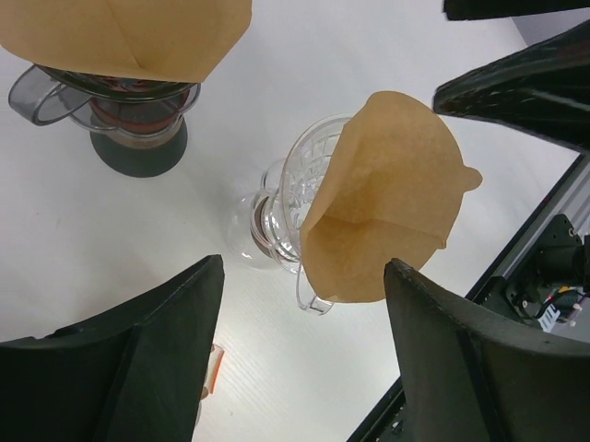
Sideways, where's the brown paper coffee filter at pixel column 396, row 181 compared to the fingertips? Use millimeters. Leave out the unit. Positive means right. Answer: 54
Along the approach axis, how far is the brown paper coffee filter at pixel column 396, row 181 ahead of the jaws? Use millimeters. Leave out the unit. Answer: 69
